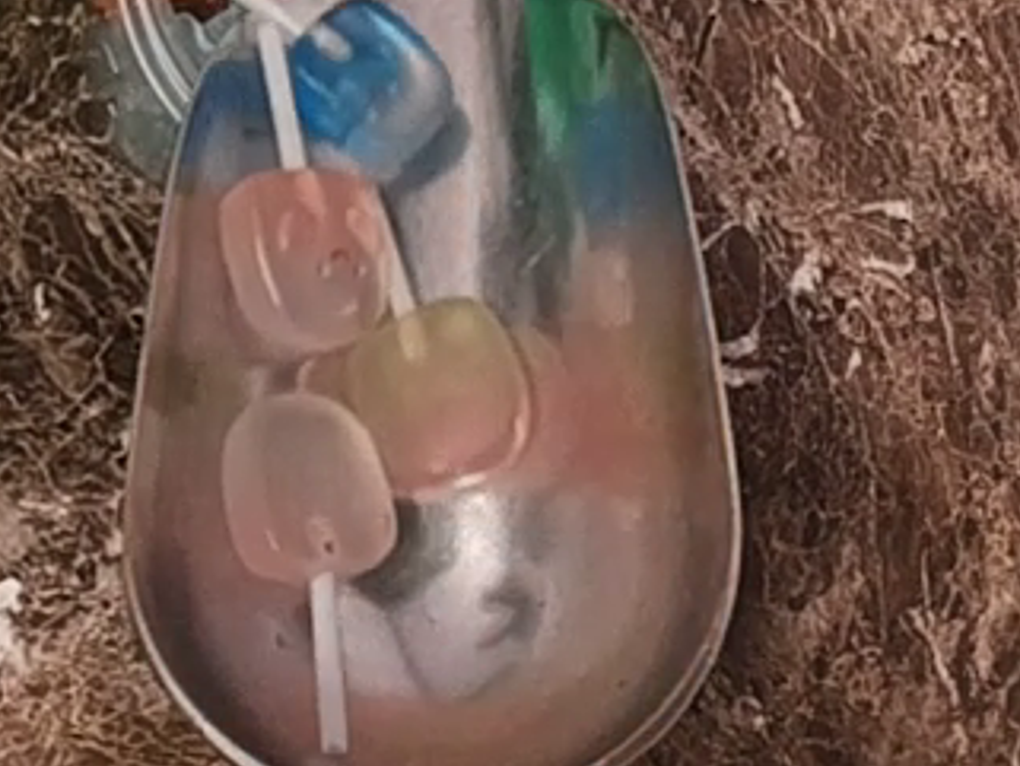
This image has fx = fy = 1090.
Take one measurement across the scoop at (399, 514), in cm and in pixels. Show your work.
Real span: about 5.6 cm
Endpoints: (128, 514), (735, 514)
Span in pixels = 735 - 128 = 607 px
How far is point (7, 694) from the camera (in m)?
0.197
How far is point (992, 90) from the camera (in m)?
0.321
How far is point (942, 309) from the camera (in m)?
0.307
